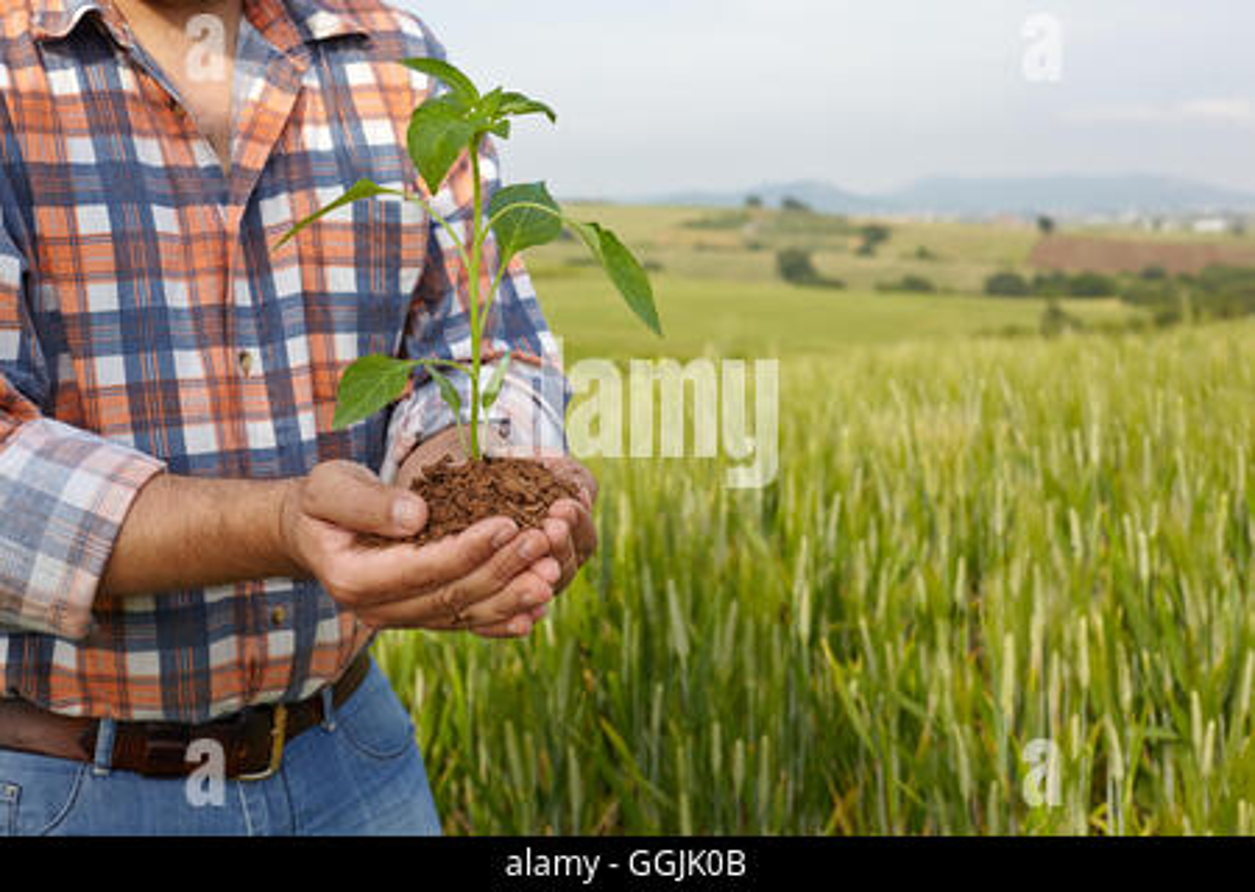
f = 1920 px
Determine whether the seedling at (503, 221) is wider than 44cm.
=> no
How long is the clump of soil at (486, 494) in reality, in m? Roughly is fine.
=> 0.09m
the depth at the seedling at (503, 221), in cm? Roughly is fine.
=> 114cm
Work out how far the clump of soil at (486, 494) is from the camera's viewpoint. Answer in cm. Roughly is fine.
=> 117cm
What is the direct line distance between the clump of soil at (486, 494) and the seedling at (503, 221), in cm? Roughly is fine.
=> 17cm
